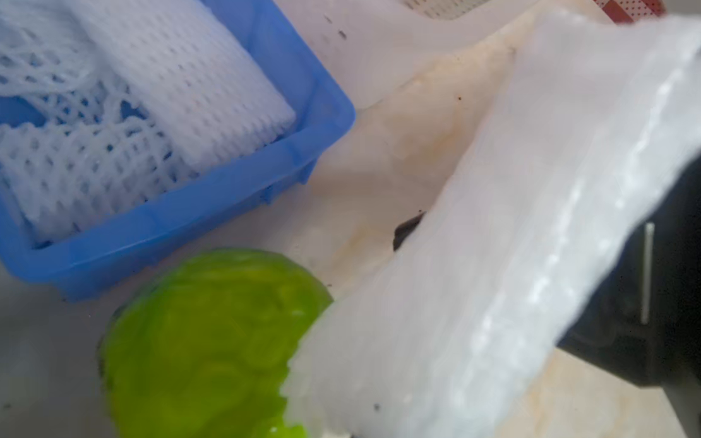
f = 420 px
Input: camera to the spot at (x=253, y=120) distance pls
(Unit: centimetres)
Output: I'd say 19.7 cm.
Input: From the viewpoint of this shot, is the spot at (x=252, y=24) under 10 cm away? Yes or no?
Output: No
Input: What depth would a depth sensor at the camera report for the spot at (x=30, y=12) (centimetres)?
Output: About 19.5 cm from the camera.
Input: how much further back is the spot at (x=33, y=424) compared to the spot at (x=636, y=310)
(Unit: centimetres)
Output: 6.2 cm more distance.
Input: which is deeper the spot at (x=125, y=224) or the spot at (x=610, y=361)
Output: Farther: the spot at (x=125, y=224)
